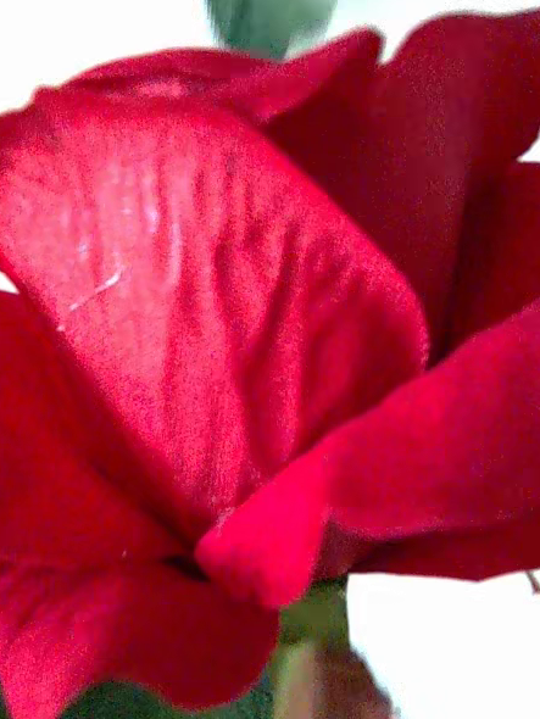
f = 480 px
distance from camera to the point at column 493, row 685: 7.5 inches
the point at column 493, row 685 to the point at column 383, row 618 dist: 2.2 inches
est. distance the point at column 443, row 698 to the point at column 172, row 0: 11.0 inches
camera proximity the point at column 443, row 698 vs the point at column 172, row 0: The point at column 172, row 0
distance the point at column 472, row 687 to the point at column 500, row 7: 10.2 inches
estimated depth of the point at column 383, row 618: 7.2 inches
